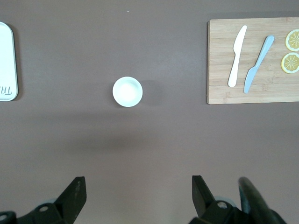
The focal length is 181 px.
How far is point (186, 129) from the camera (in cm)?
56.0
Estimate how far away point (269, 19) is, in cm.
50.4
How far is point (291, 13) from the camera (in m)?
0.514
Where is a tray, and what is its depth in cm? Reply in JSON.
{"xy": [8, 60], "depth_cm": 51.9}
